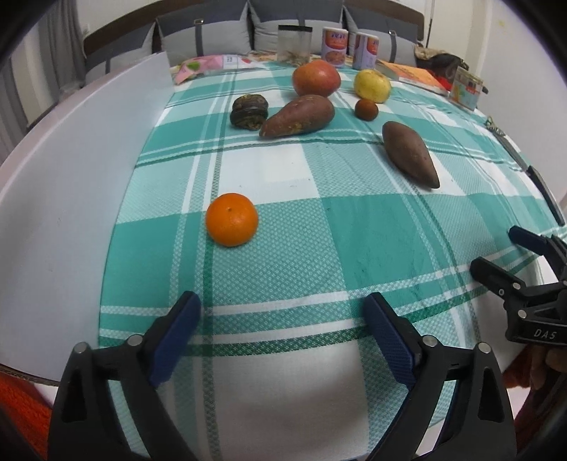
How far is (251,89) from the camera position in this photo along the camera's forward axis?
0.309 meters

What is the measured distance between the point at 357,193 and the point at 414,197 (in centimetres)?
5.5

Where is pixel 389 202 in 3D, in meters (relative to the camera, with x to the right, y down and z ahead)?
(0.085, -0.025, 0.156)

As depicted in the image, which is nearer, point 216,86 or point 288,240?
point 288,240

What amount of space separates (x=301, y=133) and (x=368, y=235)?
135 millimetres

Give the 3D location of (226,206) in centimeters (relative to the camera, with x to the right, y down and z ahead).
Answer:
(-3.1, -1.6, 12.3)

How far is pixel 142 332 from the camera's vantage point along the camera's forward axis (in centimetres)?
10.1

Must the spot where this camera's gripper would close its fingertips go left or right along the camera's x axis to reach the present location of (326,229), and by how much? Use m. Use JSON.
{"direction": "right", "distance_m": 0.031}

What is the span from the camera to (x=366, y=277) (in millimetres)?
122

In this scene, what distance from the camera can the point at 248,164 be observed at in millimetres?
182

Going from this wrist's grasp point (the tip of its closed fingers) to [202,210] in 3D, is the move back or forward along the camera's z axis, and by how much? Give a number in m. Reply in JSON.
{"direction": "forward", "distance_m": 0.023}

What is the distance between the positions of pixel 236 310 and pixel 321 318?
4.6 cm

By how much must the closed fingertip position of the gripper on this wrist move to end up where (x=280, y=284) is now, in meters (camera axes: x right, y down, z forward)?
(0.000, -0.007, -0.010)

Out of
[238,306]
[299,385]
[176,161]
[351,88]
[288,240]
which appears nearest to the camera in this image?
[299,385]

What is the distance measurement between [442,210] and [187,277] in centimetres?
20.7

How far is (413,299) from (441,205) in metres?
0.101

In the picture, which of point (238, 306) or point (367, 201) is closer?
point (238, 306)

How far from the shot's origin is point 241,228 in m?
0.123

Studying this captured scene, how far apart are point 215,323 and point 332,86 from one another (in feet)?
0.945

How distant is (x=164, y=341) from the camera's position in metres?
0.070

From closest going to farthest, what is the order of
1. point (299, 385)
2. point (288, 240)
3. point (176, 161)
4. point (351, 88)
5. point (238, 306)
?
point (299, 385), point (238, 306), point (288, 240), point (176, 161), point (351, 88)

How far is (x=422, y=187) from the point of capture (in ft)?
0.554

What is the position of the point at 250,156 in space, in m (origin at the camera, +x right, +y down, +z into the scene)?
(-0.028, -0.071, 0.190)

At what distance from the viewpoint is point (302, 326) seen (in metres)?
0.107

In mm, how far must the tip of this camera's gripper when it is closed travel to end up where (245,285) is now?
23

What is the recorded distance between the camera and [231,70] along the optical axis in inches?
15.32
